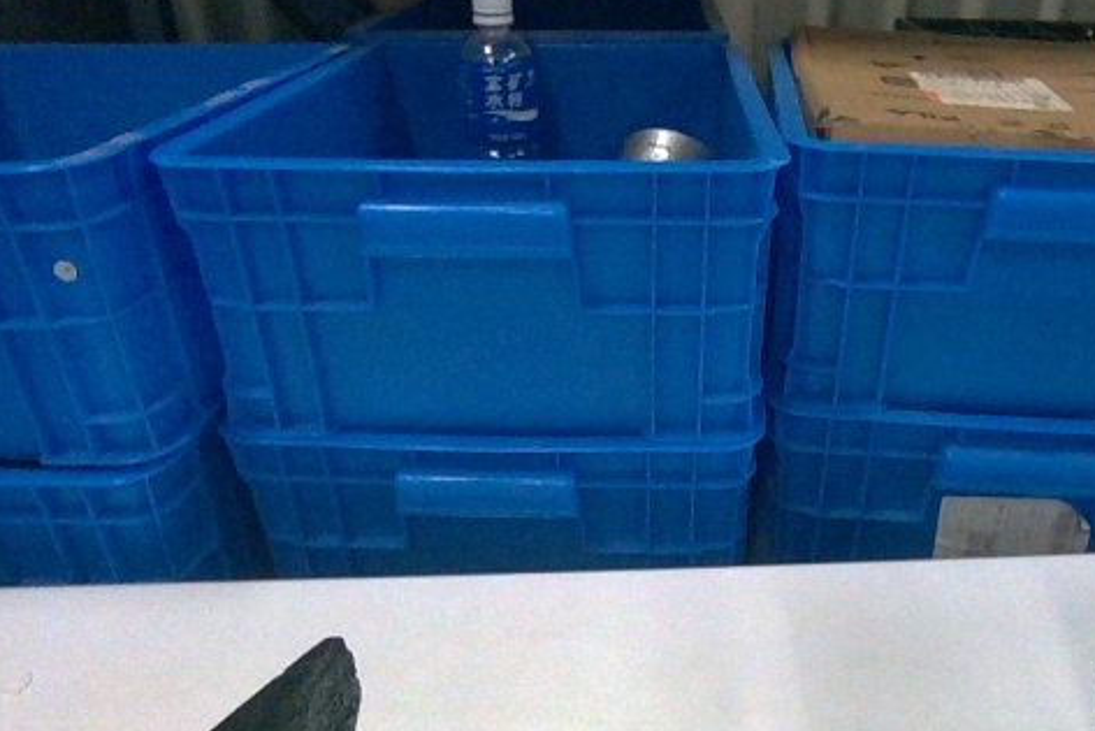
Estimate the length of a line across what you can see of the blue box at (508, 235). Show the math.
Actual span: about 28.8 cm
Edge pixels: (189, 235), (766, 235)
Span in the image = 766 - 189 = 577 px
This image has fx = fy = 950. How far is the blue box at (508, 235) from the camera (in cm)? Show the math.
Distance from the camera = focal length * actual span / span in the image = 950 * 28.8 / 577 = 47.4 cm
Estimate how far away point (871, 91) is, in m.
0.634
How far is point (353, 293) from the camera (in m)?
0.487
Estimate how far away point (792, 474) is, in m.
0.590
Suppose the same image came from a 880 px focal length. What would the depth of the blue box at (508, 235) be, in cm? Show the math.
Distance from the camera = focal length * actual span / span in the image = 880 * 28.8 / 577 = 43.9 cm
